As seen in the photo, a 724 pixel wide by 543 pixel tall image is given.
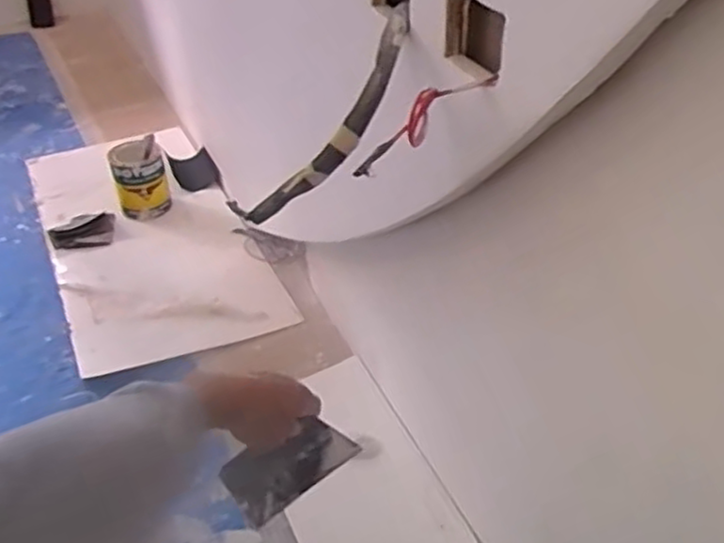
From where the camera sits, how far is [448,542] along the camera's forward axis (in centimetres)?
91.8

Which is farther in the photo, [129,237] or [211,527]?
[129,237]

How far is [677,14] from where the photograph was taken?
0.39 m

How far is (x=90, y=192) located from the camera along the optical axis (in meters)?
1.58

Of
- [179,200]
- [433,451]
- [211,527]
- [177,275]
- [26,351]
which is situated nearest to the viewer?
[211,527]

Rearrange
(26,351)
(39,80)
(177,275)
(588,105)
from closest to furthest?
(588,105), (26,351), (177,275), (39,80)

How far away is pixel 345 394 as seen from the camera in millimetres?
1103

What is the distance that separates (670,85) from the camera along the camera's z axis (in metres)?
0.42

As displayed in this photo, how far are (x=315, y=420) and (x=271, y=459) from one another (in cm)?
7.0

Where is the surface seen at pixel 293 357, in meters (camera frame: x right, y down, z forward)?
(-0.115, 0.145, 1.194)

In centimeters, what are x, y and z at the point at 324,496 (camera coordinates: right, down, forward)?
(-5.1, 31.0, 97.4)

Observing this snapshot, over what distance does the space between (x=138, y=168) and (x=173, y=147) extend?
0.44 meters

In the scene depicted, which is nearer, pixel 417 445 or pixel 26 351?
pixel 417 445

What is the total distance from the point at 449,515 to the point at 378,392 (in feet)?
0.74

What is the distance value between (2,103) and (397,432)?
1664 mm

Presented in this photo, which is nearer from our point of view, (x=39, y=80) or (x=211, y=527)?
(x=211, y=527)

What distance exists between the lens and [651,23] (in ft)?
1.26

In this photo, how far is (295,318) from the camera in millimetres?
1267

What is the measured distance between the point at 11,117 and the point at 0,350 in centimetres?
104.7

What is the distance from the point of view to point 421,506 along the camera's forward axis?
960mm

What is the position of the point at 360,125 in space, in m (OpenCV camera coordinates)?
(-0.001, -0.126, 0.611)

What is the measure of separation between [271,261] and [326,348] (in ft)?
0.97

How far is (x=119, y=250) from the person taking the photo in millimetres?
1468
